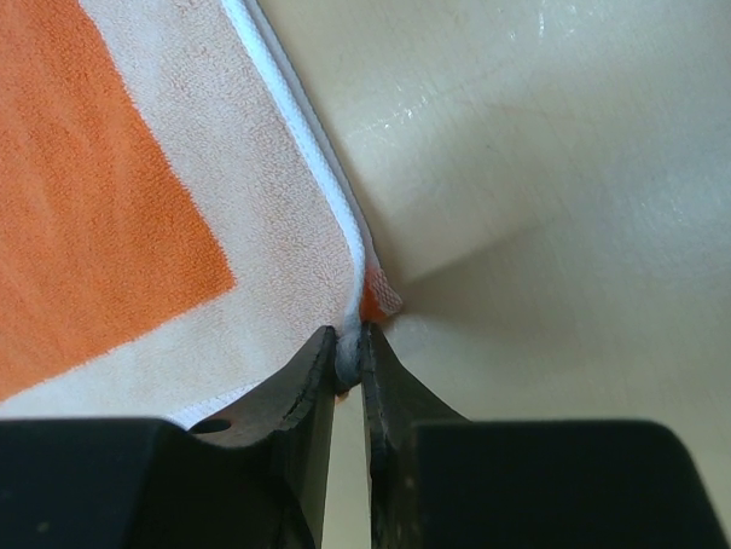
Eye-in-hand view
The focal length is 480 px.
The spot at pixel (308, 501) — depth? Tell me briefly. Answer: Roughly 84 mm.
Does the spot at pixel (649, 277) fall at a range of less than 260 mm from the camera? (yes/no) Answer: Yes.
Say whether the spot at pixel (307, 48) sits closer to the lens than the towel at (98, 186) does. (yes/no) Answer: Yes.
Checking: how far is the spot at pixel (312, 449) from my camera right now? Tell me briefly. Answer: 89 mm or so.
